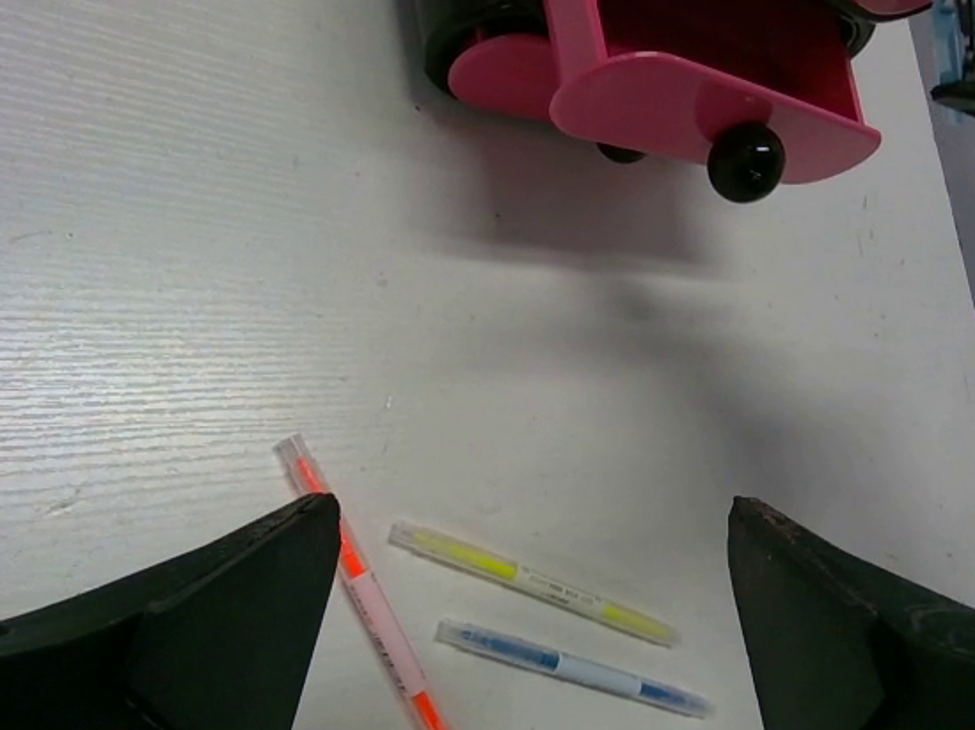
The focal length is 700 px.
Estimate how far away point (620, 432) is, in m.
0.34
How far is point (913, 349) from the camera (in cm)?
54.7
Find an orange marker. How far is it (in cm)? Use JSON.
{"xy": [368, 599], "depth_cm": 24.8}
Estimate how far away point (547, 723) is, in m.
0.29
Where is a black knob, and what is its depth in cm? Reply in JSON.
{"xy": [748, 155], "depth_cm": 27.1}
